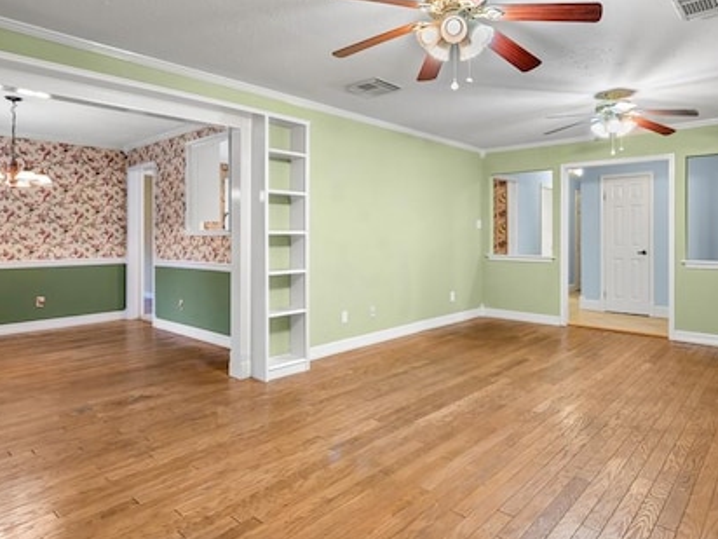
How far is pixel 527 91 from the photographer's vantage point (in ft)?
13.2

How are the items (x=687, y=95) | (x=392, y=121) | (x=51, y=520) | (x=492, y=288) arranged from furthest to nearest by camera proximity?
(x=492, y=288)
(x=392, y=121)
(x=687, y=95)
(x=51, y=520)

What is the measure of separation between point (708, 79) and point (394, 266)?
3581mm

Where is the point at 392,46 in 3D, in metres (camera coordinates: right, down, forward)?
(0.24, -1.52, 3.14)

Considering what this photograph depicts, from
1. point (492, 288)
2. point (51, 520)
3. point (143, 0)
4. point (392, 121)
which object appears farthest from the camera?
point (492, 288)

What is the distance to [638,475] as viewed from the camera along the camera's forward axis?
2351 mm

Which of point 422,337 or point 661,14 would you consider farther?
point 422,337

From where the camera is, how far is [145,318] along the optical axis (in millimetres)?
7633

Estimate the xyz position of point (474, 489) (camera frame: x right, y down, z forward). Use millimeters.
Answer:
(585, 1083, 2321)

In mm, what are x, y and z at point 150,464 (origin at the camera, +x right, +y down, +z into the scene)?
(-1119, 1063, 2760)

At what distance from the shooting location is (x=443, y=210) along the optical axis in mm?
6326

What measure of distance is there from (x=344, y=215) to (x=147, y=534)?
3.49 m

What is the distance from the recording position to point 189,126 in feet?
19.4

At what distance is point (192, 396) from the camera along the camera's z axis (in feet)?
12.8

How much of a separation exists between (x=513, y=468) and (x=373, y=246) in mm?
3287

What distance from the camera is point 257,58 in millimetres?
3481

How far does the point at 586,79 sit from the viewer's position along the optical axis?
3.63 meters

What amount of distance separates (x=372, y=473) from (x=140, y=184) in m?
6.36

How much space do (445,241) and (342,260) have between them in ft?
6.20

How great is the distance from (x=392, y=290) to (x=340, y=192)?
1.40 meters

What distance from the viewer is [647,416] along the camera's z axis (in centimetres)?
310

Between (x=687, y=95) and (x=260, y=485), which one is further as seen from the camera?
(x=687, y=95)
